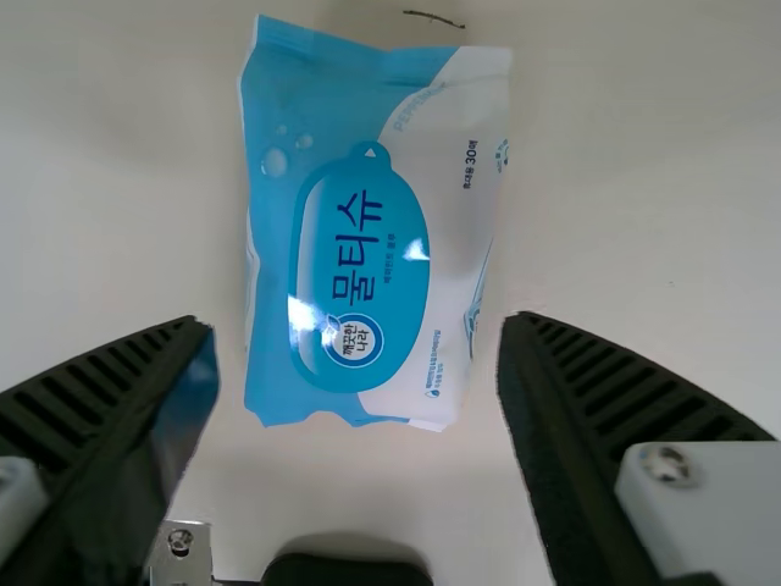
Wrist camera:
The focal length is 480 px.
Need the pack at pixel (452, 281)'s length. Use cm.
12.8cm

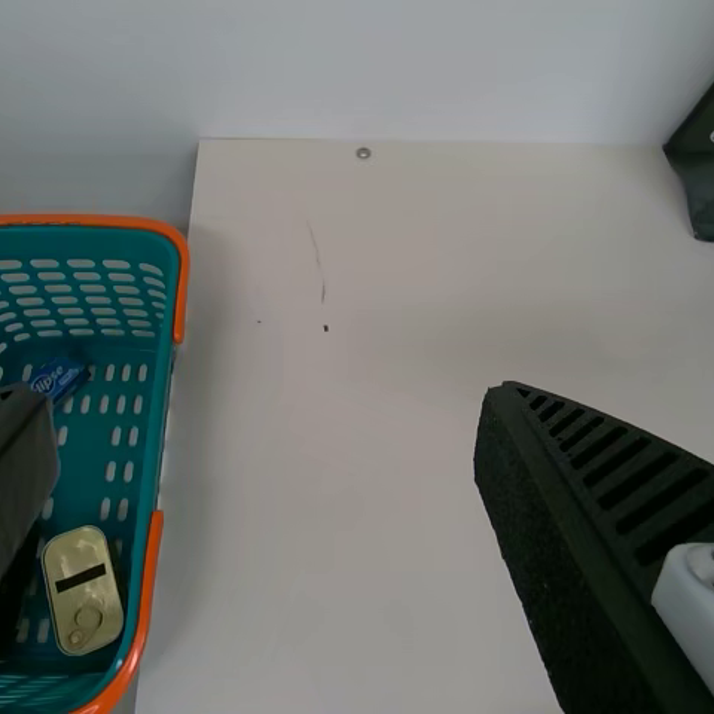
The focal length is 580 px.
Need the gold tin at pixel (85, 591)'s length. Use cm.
10.1cm

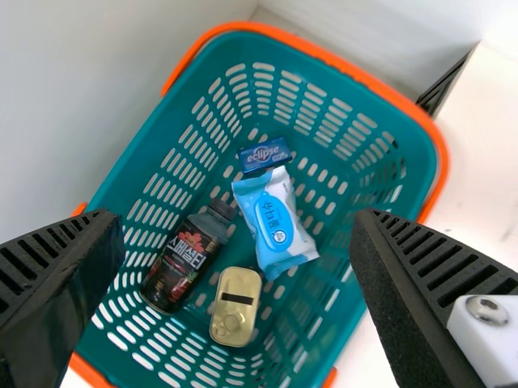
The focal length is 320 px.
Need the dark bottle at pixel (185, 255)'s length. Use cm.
16.1cm

